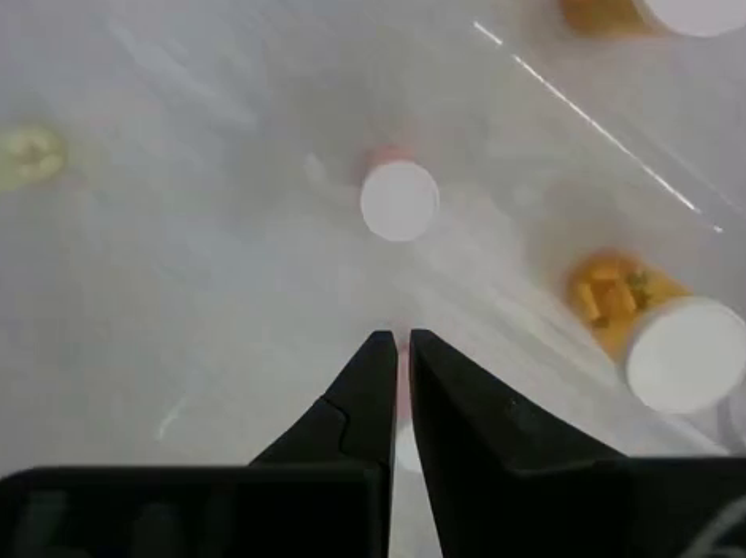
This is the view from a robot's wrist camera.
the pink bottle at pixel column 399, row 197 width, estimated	0.025m
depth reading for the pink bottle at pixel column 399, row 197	0.161m
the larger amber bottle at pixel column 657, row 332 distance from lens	0.172m
